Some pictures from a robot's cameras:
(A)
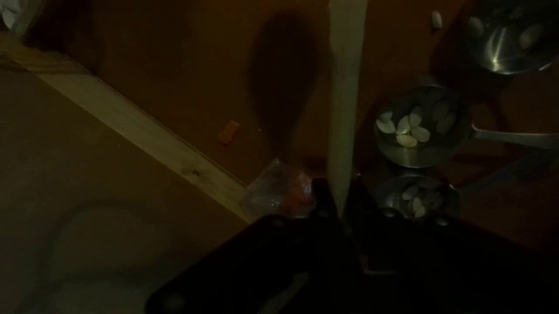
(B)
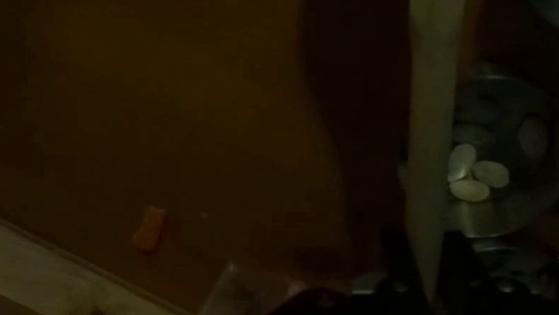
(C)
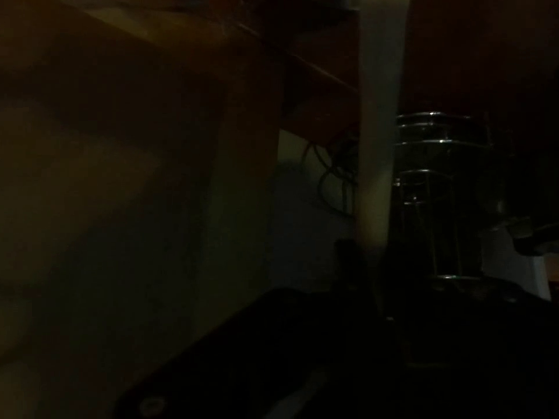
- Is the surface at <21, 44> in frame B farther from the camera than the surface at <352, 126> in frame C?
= no
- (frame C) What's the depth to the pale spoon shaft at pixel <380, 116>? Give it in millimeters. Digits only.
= 125
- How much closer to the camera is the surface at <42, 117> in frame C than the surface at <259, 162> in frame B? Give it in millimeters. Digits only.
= 68
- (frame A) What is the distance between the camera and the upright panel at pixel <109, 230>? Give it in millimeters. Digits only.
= 227
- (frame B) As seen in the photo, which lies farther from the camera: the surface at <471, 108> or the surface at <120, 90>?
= surface at <120, 90>
